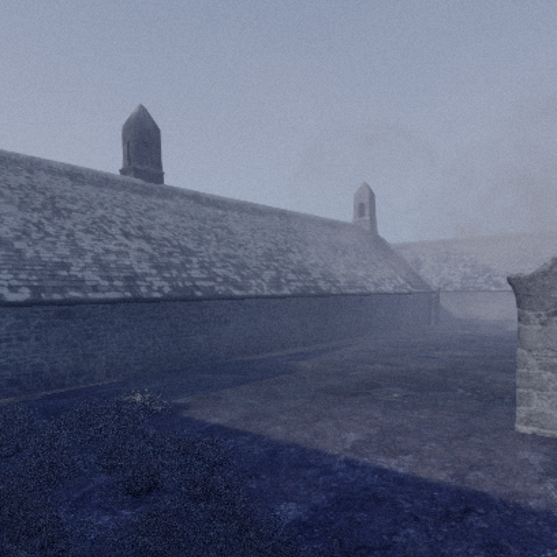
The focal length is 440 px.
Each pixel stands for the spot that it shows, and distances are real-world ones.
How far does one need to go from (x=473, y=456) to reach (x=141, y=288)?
42.9ft

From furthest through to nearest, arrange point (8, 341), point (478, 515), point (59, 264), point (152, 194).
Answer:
point (152, 194), point (59, 264), point (8, 341), point (478, 515)

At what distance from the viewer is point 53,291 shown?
47.5 feet

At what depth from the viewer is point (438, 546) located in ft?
15.8

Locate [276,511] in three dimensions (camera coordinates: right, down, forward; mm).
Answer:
(-23, 3245, 5799)

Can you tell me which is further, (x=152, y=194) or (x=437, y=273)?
(x=437, y=273)

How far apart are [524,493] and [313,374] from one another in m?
9.92

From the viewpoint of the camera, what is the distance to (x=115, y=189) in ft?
73.7

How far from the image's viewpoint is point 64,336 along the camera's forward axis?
47.6ft

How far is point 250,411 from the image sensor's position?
35.9ft

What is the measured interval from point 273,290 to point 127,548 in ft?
58.3

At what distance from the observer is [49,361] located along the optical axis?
1411 cm

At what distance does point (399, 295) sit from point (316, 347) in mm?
12014

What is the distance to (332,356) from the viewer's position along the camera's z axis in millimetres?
19839

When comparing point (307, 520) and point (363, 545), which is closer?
point (363, 545)

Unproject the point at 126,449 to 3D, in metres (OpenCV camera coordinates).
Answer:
(-2.57, 2.94, 7.33)

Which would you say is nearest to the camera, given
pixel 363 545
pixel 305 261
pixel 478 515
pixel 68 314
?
pixel 363 545

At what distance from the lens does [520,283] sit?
8.83m

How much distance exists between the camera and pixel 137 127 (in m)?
24.4

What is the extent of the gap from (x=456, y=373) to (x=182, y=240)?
13.7 meters

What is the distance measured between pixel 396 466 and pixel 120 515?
4.42m

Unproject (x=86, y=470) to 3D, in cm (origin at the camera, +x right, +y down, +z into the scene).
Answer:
(-313, 317, 707)

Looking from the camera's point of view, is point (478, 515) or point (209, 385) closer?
point (478, 515)
